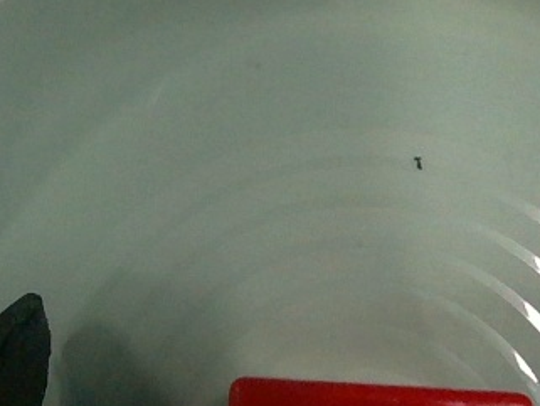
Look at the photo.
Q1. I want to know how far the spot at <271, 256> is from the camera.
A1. About 10.6 centimeters

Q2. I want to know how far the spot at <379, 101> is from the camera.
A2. About 11.1 centimeters

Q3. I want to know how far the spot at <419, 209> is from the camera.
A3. About 10.7 centimeters

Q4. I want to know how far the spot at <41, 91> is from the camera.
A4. About 11.1 centimeters

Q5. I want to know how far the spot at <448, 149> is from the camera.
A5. About 10.9 centimeters

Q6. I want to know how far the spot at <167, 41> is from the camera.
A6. About 11.3 centimeters

